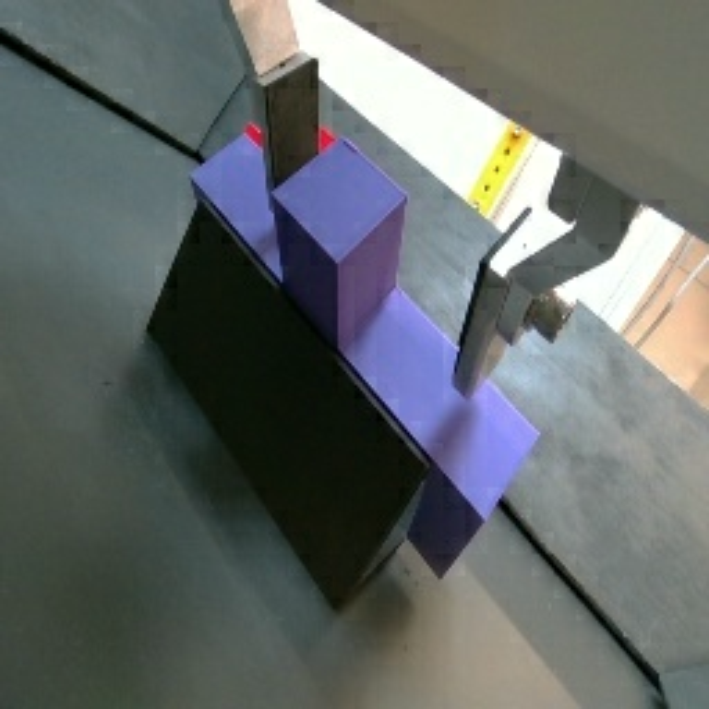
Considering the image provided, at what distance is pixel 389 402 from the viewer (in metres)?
0.14

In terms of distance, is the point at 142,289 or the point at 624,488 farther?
the point at 624,488

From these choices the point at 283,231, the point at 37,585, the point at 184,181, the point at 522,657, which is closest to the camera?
the point at 37,585

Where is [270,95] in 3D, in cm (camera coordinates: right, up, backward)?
(-2.4, 6.1, -13.4)

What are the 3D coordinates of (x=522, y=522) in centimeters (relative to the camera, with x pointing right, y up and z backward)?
(13.6, -9.5, -33.3)

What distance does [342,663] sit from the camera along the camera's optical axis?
129 millimetres

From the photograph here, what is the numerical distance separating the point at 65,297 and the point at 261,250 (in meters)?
0.08

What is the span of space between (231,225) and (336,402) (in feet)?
0.24

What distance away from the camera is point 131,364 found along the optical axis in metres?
0.16

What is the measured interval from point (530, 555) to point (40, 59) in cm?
47.6

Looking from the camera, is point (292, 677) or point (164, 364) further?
point (164, 364)

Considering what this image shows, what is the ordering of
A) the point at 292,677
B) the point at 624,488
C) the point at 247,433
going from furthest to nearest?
the point at 624,488 → the point at 247,433 → the point at 292,677

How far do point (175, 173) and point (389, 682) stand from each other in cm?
37.6

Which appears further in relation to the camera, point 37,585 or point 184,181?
point 184,181

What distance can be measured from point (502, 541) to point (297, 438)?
7.86 inches

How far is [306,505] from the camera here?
0.15 metres

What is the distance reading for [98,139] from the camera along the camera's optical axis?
1.048ft

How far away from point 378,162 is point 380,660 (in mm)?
434

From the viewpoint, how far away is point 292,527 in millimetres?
151

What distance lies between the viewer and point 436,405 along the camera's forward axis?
0.14m

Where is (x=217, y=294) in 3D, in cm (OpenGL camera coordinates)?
(-5.1, 1.8, -17.0)

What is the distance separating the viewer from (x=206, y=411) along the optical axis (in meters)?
0.17

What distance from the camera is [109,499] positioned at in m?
0.12
